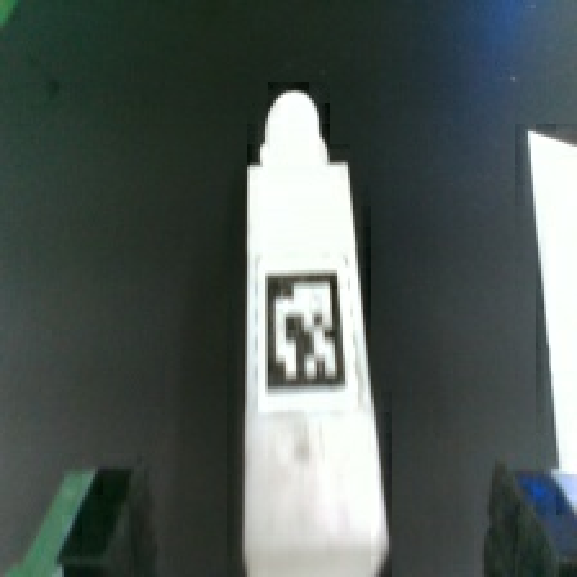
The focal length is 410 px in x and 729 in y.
Between the spot at pixel 27,464 and the spot at pixel 307,34, which is nearer the lens?
Options: the spot at pixel 27,464 | the spot at pixel 307,34
Answer: the spot at pixel 27,464
Need to know if the spot at pixel 189,114 is further from the camera than the spot at pixel 410,374.
Options: Yes | No
Answer: Yes
Determine the distance from the spot at pixel 189,114 to the spot at pixel 428,488.
Options: 1.3 inches | 3.2 inches | 2.0 inches | 5.0 inches
Answer: 5.0 inches
Give me the depth of the spot at pixel 354,243.
Options: 8.2 inches | 2.6 inches | 4.6 inches
Answer: 4.6 inches
Camera-wise, the spot at pixel 516,50 or the spot at pixel 428,488, which is closer?
Options: the spot at pixel 428,488 | the spot at pixel 516,50
Answer: the spot at pixel 428,488
